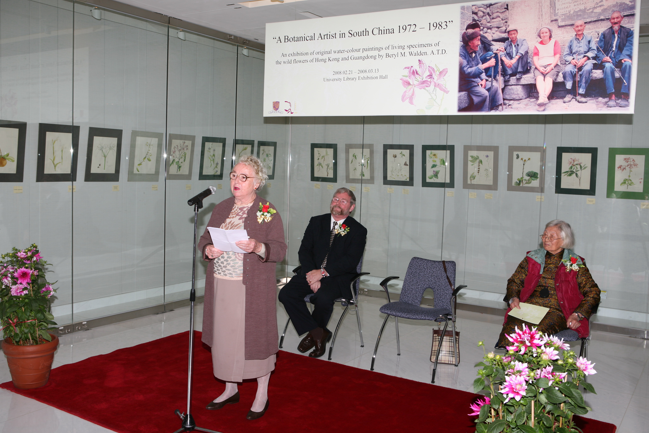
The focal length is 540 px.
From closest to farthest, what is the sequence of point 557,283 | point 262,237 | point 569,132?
point 262,237 → point 557,283 → point 569,132

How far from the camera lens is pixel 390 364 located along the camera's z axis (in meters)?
4.90

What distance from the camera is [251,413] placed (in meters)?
3.70

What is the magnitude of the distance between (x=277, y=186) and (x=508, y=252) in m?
3.42

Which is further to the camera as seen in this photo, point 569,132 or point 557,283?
point 569,132

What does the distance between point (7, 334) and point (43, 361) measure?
0.33 metres

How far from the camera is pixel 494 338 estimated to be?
19.2 ft

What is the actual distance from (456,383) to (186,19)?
5.10 metres

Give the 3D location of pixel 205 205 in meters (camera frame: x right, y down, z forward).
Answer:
(-1.60, -0.14, 7.27)

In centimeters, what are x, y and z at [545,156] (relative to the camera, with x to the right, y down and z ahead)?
(266, -72, 653)

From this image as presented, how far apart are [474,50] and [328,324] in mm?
3291

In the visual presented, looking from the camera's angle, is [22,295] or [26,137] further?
[26,137]

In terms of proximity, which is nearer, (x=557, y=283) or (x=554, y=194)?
(x=557, y=283)

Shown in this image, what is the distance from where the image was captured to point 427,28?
4.82 metres

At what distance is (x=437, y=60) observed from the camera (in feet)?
15.8

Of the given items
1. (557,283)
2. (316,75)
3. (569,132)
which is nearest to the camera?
(557,283)

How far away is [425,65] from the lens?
484 centimetres

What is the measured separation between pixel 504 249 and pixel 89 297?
491cm

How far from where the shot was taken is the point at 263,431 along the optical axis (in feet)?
11.5

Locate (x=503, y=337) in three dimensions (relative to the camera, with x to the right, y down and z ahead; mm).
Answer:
(1449, 973, 4375)

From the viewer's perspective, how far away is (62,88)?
17.6 ft

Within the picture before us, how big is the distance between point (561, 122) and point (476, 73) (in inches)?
90.4

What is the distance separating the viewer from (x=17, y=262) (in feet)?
13.1
